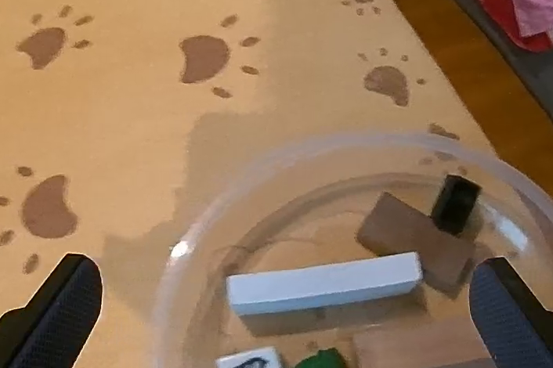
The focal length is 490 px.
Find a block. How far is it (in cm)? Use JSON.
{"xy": [370, 277], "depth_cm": 21.5}
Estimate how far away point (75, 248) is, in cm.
25.2
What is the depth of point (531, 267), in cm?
24.4
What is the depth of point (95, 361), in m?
0.22
